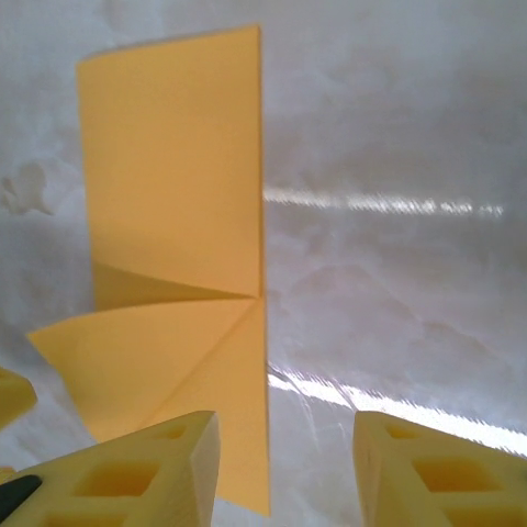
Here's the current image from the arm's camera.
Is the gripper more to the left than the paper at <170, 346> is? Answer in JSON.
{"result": false}

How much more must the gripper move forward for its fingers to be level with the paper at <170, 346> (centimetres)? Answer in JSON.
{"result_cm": 8.7}

